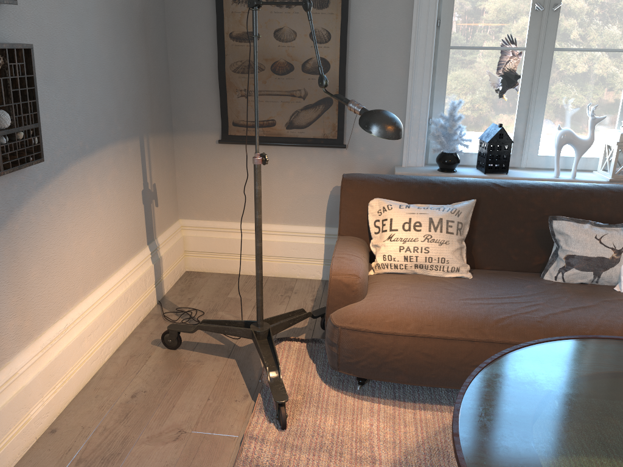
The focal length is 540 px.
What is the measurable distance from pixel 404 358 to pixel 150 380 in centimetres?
116

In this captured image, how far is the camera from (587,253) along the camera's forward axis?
2.43 metres

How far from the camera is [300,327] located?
2.94 meters

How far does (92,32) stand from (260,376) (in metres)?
1.72

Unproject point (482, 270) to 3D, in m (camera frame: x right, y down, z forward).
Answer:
(0.85, 0.20, 2.69)

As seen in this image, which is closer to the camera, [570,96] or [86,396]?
[86,396]

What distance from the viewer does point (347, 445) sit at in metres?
2.05

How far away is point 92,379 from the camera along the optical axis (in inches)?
96.9

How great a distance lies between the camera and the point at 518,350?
72.2 inches

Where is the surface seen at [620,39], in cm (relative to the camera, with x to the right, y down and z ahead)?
(169, -104, 295)

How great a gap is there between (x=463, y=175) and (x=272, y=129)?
1.16m

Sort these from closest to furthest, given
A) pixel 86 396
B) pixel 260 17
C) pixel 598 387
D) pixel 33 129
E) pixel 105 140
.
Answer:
pixel 598 387 < pixel 33 129 < pixel 86 396 < pixel 105 140 < pixel 260 17

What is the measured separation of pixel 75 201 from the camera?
2328 mm

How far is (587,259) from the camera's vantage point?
96.0 inches

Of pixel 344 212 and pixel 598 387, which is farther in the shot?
pixel 344 212

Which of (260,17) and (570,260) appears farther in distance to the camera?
(260,17)

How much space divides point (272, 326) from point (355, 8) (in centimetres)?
182

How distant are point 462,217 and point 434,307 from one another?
55 cm

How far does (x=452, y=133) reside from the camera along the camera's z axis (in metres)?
3.06

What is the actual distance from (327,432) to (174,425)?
617 millimetres

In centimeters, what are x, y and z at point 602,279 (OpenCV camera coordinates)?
(133, 23, 247)

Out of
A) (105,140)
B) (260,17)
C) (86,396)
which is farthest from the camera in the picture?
(260,17)

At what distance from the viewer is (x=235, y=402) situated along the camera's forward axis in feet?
7.60
